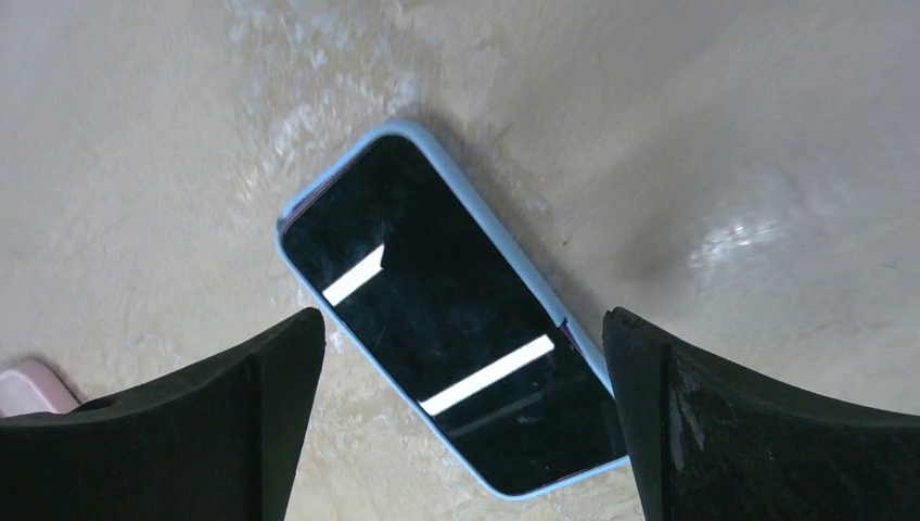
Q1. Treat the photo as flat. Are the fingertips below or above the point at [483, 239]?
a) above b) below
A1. b

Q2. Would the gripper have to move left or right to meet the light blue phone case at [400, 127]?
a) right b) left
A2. b

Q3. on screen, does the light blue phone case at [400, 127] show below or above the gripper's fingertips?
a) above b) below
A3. a

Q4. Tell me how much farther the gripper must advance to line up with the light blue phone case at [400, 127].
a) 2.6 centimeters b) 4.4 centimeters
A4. b

